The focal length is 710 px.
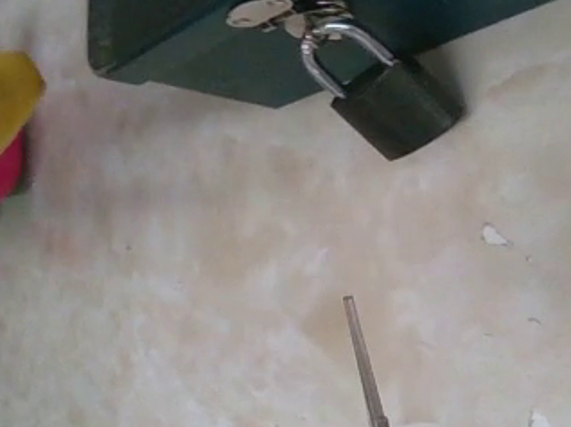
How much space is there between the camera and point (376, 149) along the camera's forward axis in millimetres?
247

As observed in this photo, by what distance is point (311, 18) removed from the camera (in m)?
0.20

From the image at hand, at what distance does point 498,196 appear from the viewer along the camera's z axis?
20.4 centimetres

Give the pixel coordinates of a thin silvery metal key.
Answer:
[368, 375]

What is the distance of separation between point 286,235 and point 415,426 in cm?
9.4

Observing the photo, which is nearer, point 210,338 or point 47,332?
point 210,338

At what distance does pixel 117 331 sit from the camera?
38.9cm

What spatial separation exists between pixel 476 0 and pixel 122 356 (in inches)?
10.62

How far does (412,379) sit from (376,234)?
0.167 feet

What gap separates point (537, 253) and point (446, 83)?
65mm

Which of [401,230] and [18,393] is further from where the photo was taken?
[18,393]

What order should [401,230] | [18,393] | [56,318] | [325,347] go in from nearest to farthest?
[401,230]
[325,347]
[56,318]
[18,393]

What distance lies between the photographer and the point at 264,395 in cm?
28.6

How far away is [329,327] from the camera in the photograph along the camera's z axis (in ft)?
0.85

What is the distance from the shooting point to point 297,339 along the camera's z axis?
27.2 centimetres

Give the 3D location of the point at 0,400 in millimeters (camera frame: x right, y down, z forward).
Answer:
(-193, 129, 518)

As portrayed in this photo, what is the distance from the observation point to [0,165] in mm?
494

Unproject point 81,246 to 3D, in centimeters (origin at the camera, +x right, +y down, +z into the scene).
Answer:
(-11.7, 1.9, 43.4)
